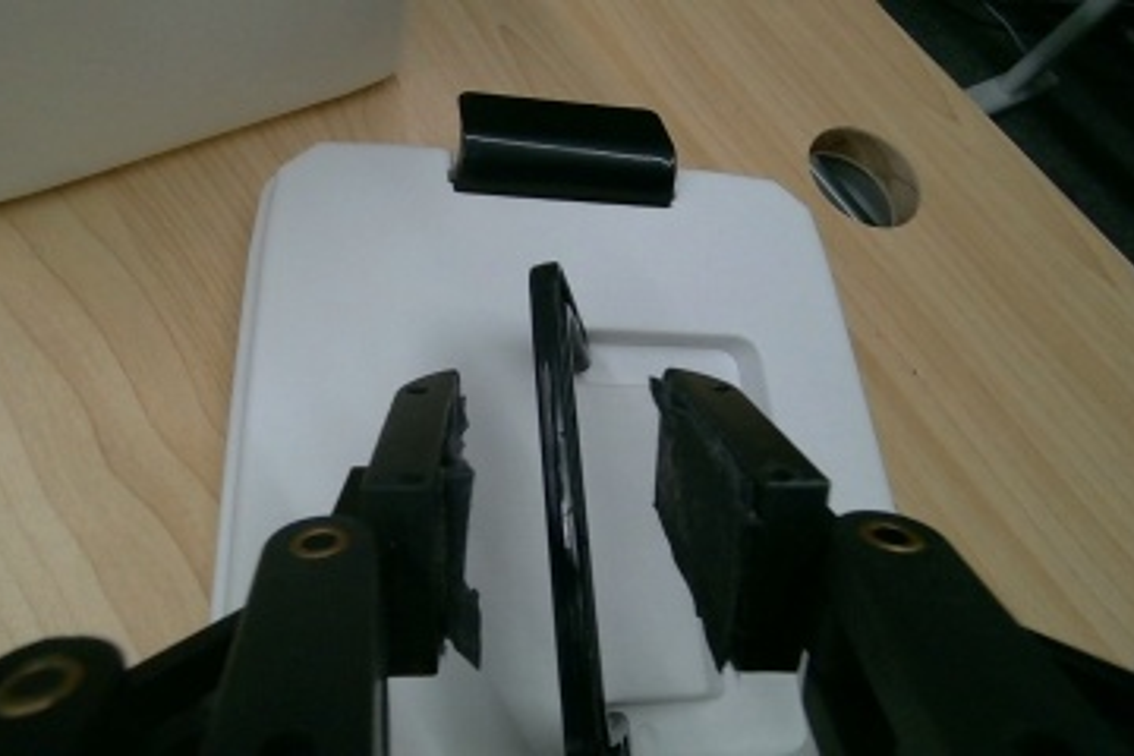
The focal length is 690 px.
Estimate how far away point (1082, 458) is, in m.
0.241
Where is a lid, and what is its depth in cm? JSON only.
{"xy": [357, 269], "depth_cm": 18.7}
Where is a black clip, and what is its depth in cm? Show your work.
Pixel: (562, 146)
Edge pixels: (461, 141), (674, 162)
Size in pixels = √((674 - 461)² + (162 - 141)²) = 214 px
Actual size ≈ 6.5 cm
Distance = focal length × actual size / size in pixels = 690 × 6.5 / 214 = 21.0 cm
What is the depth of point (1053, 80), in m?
1.242
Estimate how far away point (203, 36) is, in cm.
18.7
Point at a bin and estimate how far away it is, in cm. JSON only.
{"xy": [74, 80], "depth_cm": 17.7}
